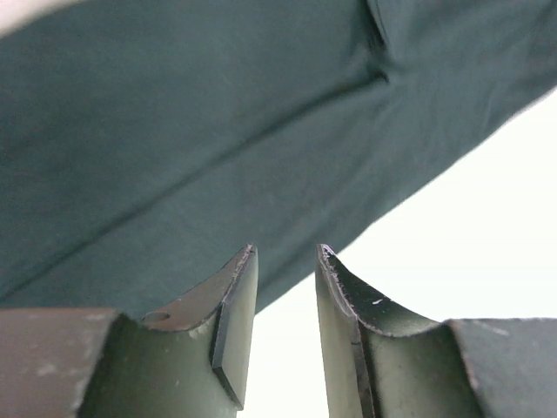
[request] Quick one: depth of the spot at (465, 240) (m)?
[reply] roughly 0.358 meters
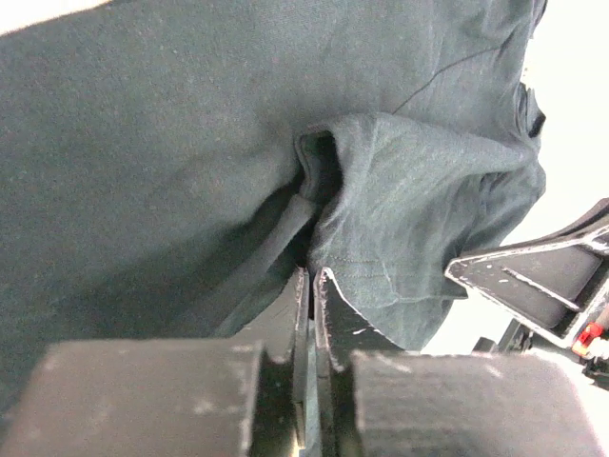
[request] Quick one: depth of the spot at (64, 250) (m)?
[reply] roughly 0.103 meters
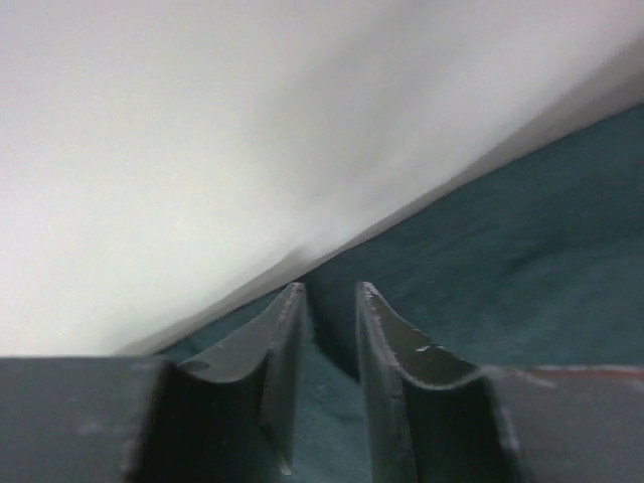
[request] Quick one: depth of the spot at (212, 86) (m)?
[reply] roughly 0.160 meters
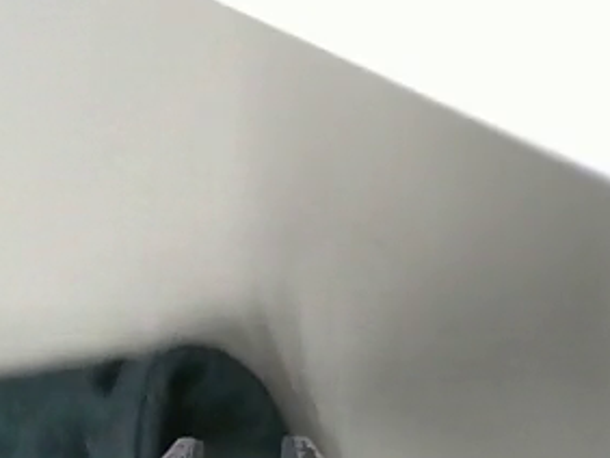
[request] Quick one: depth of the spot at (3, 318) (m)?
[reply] roughly 0.206 meters
